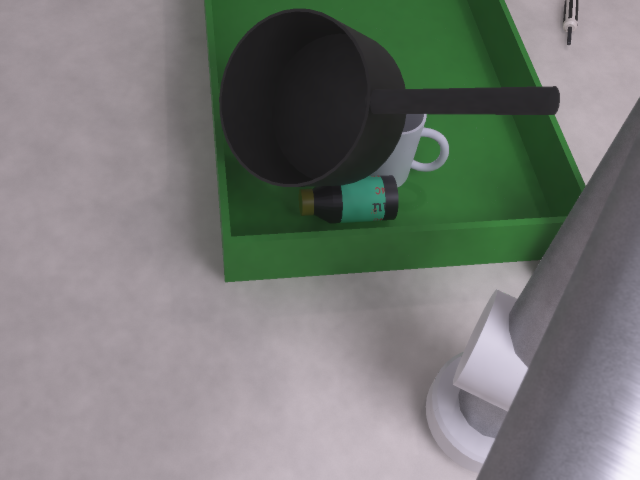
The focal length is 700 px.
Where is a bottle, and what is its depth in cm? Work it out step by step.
Position in the image: (352, 201)
Edge pixels: (299, 203), (397, 197)
Size in pixels = √((397 − 299)² + (203 − 197)²) = 98 px
Actual size ≈ 10.9 cm
Depth = focal length × actual size / size in pixels = 700 × 10.9 / 98 = 77.9 cm
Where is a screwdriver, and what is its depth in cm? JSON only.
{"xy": [570, 18], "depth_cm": 102.3}
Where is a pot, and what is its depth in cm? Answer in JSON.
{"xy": [320, 101], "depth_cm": 75.8}
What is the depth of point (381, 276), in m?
0.77
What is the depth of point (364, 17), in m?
1.00
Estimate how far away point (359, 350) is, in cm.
71.4
